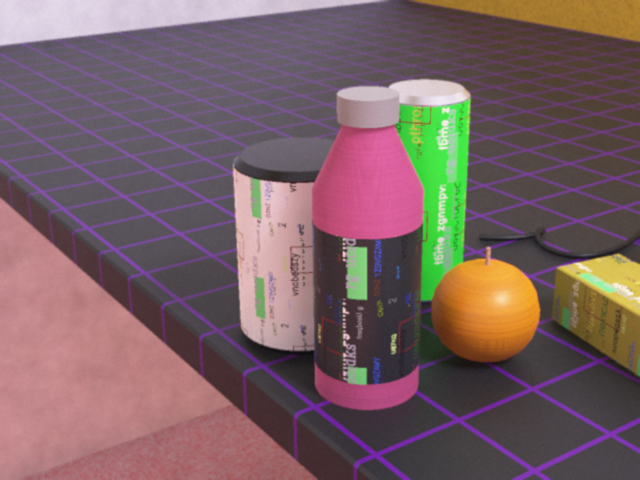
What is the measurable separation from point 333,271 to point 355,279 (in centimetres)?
1.2

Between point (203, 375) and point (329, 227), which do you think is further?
point (203, 375)

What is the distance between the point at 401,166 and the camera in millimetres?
462

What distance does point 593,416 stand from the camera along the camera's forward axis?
1.601 ft

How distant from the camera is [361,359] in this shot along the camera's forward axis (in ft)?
1.592

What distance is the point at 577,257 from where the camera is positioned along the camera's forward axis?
67.2 cm

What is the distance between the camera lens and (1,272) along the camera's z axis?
1.566 metres

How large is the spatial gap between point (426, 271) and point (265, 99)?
0.567 metres

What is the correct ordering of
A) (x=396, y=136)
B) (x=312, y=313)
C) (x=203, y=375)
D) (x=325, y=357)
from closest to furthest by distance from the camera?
(x=396, y=136)
(x=325, y=357)
(x=312, y=313)
(x=203, y=375)

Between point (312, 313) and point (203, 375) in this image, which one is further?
point (203, 375)

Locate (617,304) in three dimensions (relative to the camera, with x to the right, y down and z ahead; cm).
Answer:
(16.4, 3.5, 52.9)

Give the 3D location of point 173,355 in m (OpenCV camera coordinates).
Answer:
(-0.275, 0.217, 1.808)

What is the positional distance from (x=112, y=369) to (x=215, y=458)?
0.247 m

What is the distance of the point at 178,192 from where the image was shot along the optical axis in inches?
32.15

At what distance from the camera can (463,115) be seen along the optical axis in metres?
0.570

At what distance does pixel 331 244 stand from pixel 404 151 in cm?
5.8

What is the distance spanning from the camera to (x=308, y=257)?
0.524 meters

